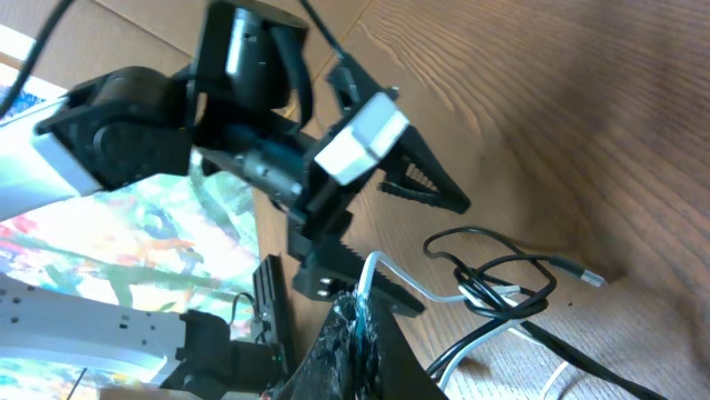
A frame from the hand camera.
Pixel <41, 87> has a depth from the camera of 71.8cm.
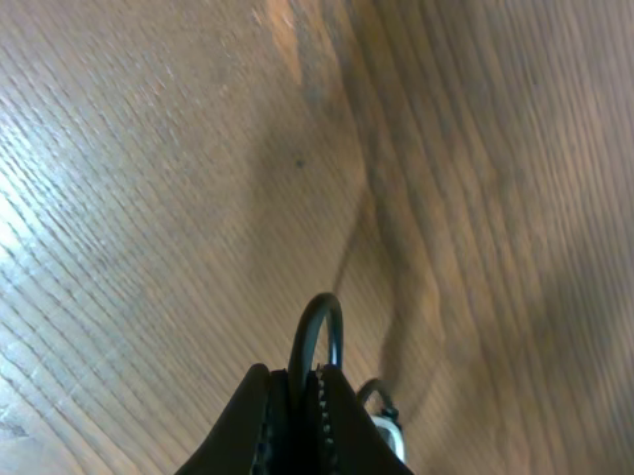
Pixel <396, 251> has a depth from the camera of 21.8cm.
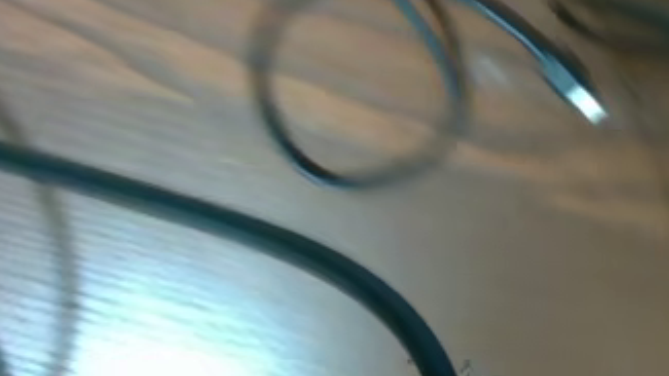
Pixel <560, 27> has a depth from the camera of 25.4cm.
